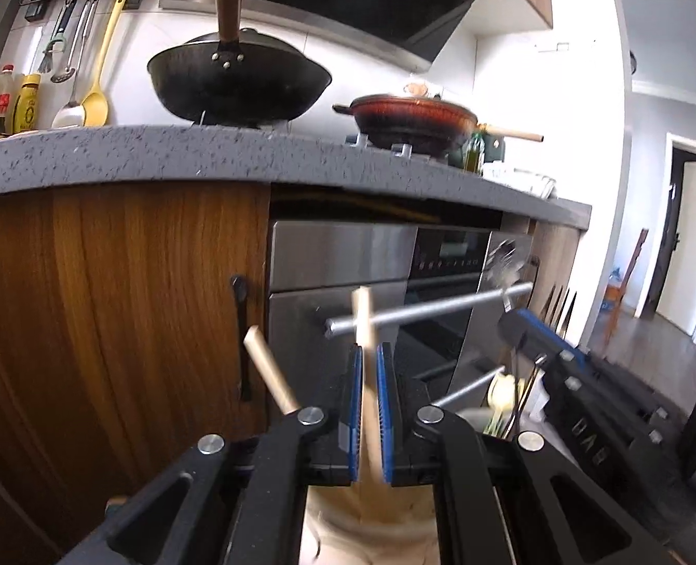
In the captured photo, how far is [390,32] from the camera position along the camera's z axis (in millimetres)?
764

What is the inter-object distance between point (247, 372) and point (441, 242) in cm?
32.3

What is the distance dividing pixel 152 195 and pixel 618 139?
1203mm

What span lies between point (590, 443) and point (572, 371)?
0.04 meters

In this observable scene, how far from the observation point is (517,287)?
568 millimetres

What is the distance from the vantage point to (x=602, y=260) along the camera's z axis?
2.654ft

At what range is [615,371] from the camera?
12.9 centimetres

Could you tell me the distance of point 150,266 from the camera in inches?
9.85

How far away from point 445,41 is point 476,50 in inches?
15.84

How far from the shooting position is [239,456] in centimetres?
7.0

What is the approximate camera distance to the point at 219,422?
34.2 centimetres

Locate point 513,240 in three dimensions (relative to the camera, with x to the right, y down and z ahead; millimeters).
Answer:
(334, -84, 584)

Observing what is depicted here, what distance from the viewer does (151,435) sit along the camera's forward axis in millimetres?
294

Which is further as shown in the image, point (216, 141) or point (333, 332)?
point (333, 332)

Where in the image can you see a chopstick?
[362,321]

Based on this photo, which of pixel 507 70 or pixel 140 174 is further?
pixel 507 70

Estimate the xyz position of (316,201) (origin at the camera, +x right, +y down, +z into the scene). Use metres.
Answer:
(-0.038, -0.098, 0.378)

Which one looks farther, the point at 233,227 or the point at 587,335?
the point at 587,335
